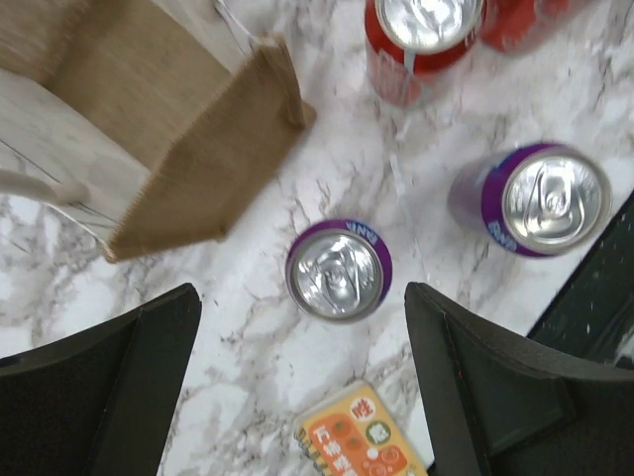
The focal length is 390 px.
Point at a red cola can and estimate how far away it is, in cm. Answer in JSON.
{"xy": [417, 39], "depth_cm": 20.0}
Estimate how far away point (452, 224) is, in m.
0.32
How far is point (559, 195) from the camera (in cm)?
20.0
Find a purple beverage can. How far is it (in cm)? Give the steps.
Pixel: (538, 197)
Endpoints: (516, 149), (545, 256)
Apparent size = sqrt((545 - 516)^2 + (256 - 149)^2) = 111 px
Actual size: about 6.0 cm
Depth = focal length * actual size / apparent size = 390 * 6.0 / 111 = 21.1 cm
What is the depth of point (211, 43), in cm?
32.3
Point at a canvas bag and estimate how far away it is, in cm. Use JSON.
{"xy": [212, 123], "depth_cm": 19.2}
